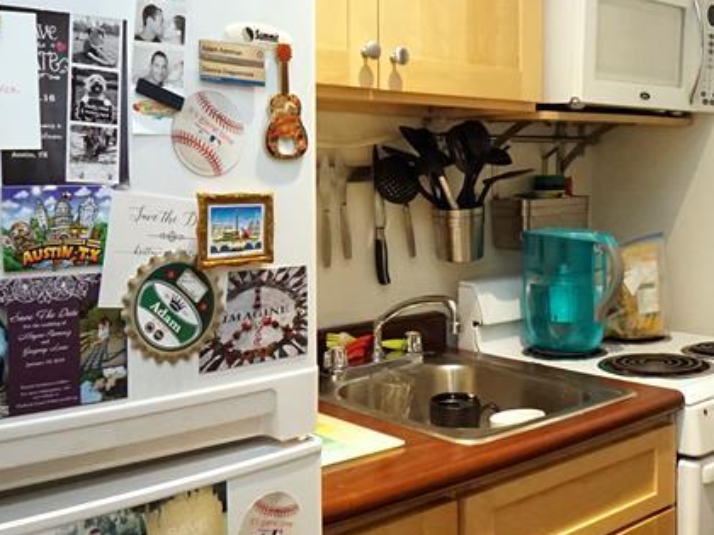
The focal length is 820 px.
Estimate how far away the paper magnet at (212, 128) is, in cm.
79.9
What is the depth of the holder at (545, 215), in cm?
209.3
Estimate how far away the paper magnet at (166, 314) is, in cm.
78.0
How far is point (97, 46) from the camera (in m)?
0.71
